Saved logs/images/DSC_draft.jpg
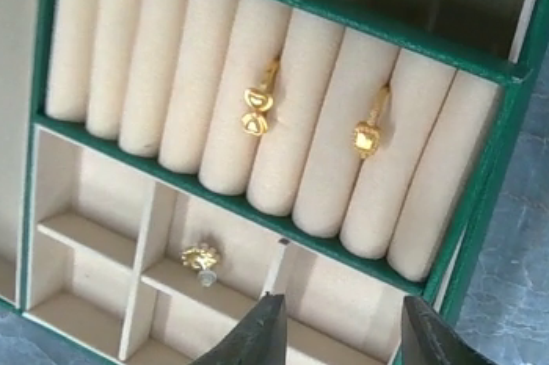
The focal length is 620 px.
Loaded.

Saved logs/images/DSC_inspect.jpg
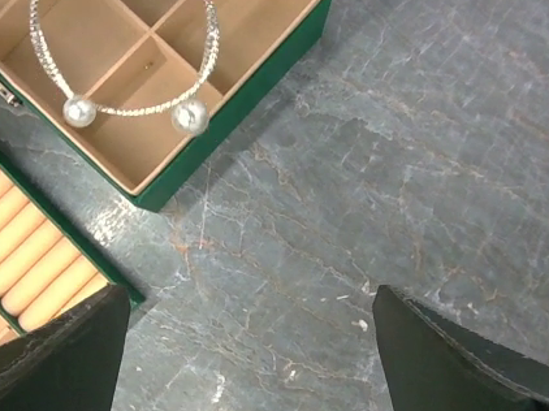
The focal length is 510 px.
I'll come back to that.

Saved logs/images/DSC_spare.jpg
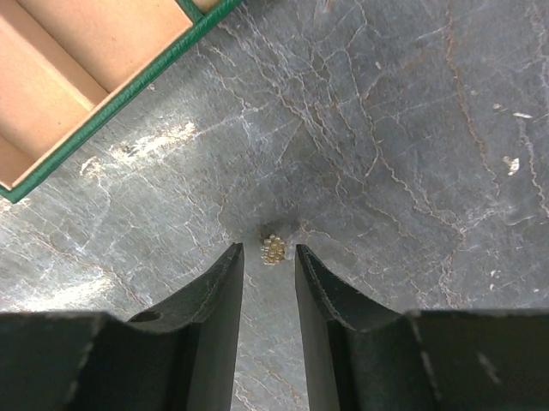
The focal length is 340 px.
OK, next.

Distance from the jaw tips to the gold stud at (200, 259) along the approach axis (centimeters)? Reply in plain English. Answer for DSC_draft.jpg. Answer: 5.3 cm along the approach axis.
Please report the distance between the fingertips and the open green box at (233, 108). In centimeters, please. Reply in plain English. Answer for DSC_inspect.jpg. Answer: Something like 19.2 cm.
